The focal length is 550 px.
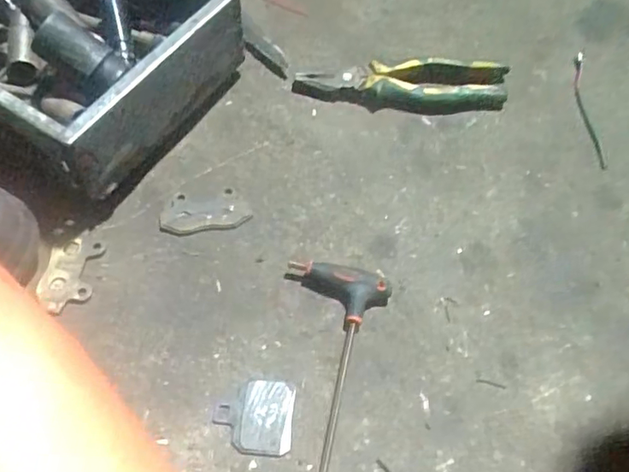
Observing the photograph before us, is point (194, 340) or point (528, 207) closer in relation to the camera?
point (194, 340)

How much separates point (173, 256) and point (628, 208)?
38.0cm

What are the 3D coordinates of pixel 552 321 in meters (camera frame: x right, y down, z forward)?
(0.182, 0.066, 0.422)

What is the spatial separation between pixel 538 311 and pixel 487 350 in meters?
0.055

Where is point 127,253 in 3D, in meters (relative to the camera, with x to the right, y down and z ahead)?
(-0.146, 0.014, 0.432)

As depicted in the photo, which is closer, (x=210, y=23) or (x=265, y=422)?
(x=265, y=422)

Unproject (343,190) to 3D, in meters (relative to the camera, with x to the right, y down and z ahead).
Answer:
(0.024, -0.039, 0.471)

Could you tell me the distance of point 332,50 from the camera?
1.780 feet

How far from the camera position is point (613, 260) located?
44.6 centimetres

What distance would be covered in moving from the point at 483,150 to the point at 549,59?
0.137 m

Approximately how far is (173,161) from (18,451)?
1.157 feet

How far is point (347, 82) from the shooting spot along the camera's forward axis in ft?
1.643

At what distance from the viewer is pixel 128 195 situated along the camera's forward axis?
1.519ft

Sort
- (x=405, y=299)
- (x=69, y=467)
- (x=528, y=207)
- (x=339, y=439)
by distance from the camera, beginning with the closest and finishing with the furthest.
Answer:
1. (x=69, y=467)
2. (x=339, y=439)
3. (x=405, y=299)
4. (x=528, y=207)

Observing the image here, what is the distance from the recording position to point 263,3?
1.819ft

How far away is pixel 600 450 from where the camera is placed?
37.1 cm

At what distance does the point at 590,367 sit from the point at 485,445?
0.332ft

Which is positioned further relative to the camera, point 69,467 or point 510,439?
point 510,439

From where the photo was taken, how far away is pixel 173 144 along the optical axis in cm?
47.1

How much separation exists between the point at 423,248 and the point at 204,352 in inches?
7.43

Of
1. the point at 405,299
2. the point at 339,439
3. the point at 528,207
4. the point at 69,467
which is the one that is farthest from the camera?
the point at 528,207

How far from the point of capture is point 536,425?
38.1 cm

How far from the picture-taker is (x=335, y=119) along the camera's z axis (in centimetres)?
50.0
